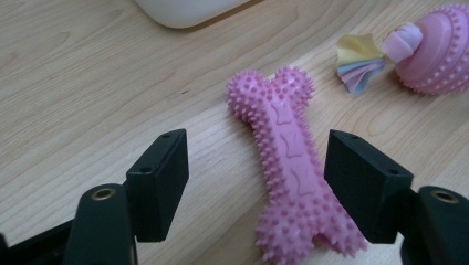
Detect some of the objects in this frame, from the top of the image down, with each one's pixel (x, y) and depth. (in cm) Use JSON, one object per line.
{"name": "pink spiky ball toy", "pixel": [429, 54], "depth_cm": 15.2}
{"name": "pink bone toy", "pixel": [302, 208], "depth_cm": 11.7}

